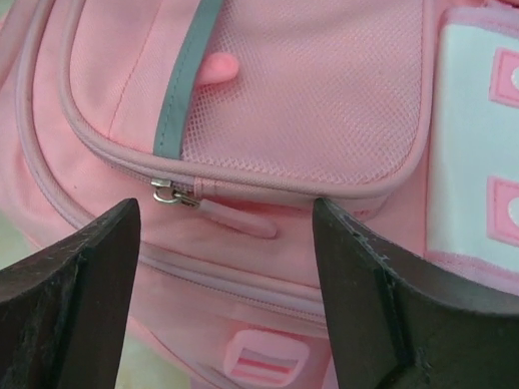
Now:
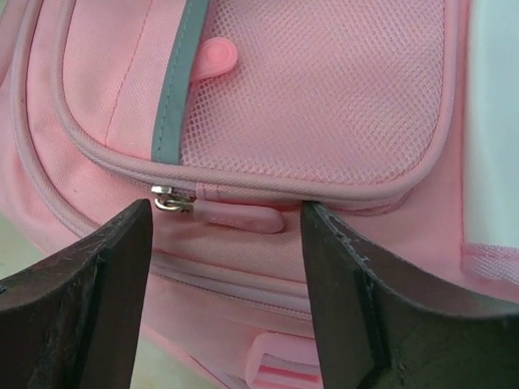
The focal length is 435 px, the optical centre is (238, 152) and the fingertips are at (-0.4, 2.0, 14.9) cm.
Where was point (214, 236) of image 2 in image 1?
[206, 231]
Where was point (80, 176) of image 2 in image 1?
[81, 171]
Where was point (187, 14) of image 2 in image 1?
[194, 27]
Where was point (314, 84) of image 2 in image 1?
[306, 97]
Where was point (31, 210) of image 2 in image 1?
[29, 203]
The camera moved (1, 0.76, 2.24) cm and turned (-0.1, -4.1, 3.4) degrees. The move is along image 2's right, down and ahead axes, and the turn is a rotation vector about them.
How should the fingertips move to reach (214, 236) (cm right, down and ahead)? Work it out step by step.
In image 1: (206, 231)
Lens distortion: small
Without the rotation = (206, 231) rotated by (0.1, 4.1, -3.4) degrees = (242, 231)
Parallax in x = 242 − 214 = 28 px
Pixels from centre = 242 − 238 = 4 px
Depth = (focal length × move right − pixels from centre × move ahead) / parallax = (435 × 1 − 4 × 2.24) / 28 = (435 − 8.96) / 28 = 426.04 / 28 = 15.2 cm
Right of the camera = (x − centre x) × depth / focal length = (214 − 238) × 15.2 / 435 = -0.8 cm
Down from the camera = (y − centre y) × depth / focal length = (236 − 152) × 15.2 / 435 = 2.9 cm
From the fingertips = (right, down, depth) − fingertips = (-0.8, 2.9, 15.2) − (-0.4, 2.0, 14.9) = (-0.4, 0.9, 0.3) cm
Would closing now pinch that exact spot? yes
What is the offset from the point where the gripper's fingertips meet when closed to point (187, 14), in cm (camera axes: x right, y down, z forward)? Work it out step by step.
In image 1: (194, 27)
Lens distortion: small
Without the rotation = (194, 27) rotated by (0.1, 4.1, -3.4) degrees = (218, 29)
Parallax in x = 218 − 187 = 31 px
Pixels from centre = 218 − 238 = -20 px
Depth = (focal length × move right − pixels from centre × move ahead) / parallax = (435 × 1 − (-20) × 2.24) / 31 = (435 − (-44.8)) / 31 = 479.8 / 31 = 15.5 cm
Right of the camera = (x − centre x) × depth / focal length = (187 − 238) × 15.5 / 435 = -1.8 cm
Down from the camera = (y − centre y) × depth / focal length = (14 − 152) × 15.5 / 435 = -4.9 cm
From the fingertips = (right, down, depth) − fingertips = (-1.8, -4.9, 15.5) − (-0.4, 2.0, 14.9) = (-1.4, -6.9, 0.6) cm
Would closing now pinch that exact spot? no
